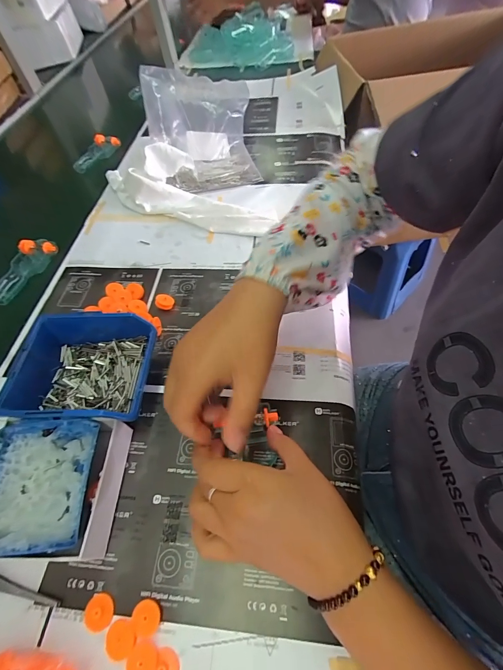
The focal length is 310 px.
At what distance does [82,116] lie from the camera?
3.909 feet

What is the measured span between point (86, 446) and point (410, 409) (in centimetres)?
28.2

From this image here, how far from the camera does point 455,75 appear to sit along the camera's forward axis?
0.629 metres

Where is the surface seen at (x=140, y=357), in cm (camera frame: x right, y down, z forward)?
(-12.1, 2.4, 34.3)

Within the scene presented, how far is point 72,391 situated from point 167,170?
387 millimetres

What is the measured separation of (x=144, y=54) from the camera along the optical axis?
1.790m

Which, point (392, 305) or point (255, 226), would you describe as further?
point (392, 305)

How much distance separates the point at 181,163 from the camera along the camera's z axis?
522 millimetres

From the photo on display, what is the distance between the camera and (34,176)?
0.936 m

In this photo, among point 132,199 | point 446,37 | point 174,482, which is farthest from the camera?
point 446,37

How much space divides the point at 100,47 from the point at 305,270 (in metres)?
1.782

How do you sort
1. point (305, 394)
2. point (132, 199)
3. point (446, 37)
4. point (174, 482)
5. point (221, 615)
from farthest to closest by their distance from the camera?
point (446, 37) → point (132, 199) → point (305, 394) → point (174, 482) → point (221, 615)

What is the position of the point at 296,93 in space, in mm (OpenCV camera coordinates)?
(106, -576, 749)

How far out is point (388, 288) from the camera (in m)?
1.194

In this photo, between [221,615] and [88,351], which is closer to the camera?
[221,615]

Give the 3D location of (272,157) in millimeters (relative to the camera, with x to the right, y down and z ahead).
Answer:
(40, -338, 600)

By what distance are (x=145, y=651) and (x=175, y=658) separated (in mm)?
22

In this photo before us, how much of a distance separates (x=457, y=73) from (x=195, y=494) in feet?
2.880

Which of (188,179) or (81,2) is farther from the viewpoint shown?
(81,2)

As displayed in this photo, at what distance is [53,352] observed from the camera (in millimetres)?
356

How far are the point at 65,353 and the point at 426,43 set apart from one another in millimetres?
1176

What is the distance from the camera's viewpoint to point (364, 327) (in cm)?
122.7

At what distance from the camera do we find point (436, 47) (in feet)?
2.841
